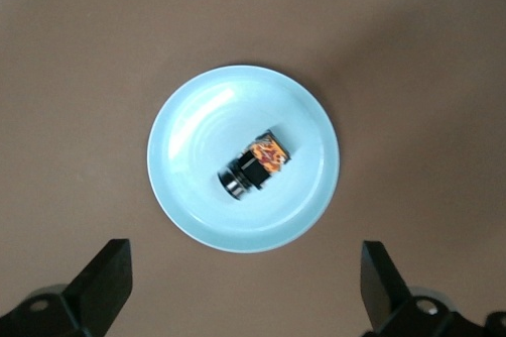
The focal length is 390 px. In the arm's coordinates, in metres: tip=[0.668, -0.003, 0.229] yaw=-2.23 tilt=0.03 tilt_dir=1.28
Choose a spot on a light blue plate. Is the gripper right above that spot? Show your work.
Light blue plate: pixel (211, 119)
Where the gripper would land: (266, 159)
Error right in the picture ~ -0.055 m
Error up in the picture ~ 0.036 m
Picture right, in the arm's axes = (cos(yaw), sin(yaw)) = (cos(-2.23), sin(-2.23)) = (-0.612, -0.790)
Picture up, in the arm's axes = (-sin(yaw), cos(yaw)) = (0.790, -0.612)
Move = error right * picture right + error up * picture up = -0.055 * (-0.612, -0.790) + 0.036 * (0.790, -0.612) = (0.062, 0.021) m
Target = tip + move = (0.668, -0.003) + (0.062, 0.021) = (0.730, 0.018) m
Distance to move = sqrt(0.062**2 + 0.021**2) = 0.065 m
Lined up (within 0.02 m)? 0.065 >= 0.02, so no
